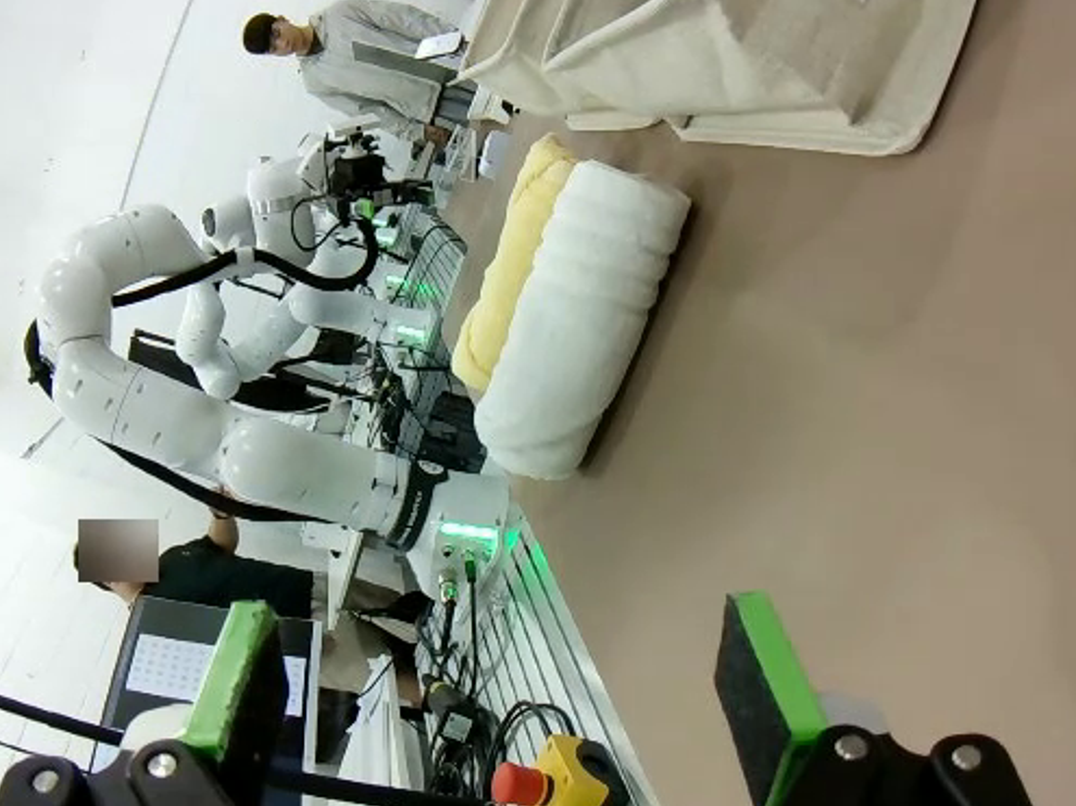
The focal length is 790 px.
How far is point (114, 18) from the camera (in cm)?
389.2
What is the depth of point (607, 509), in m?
0.492
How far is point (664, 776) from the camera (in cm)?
34.8
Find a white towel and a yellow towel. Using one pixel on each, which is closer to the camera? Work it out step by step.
White towel: at (611, 233), depth: about 47.5 cm
Yellow towel: at (477, 331), depth: about 66.1 cm
Compare the depths: 47.5 < 66.1
Closer to the camera: white towel
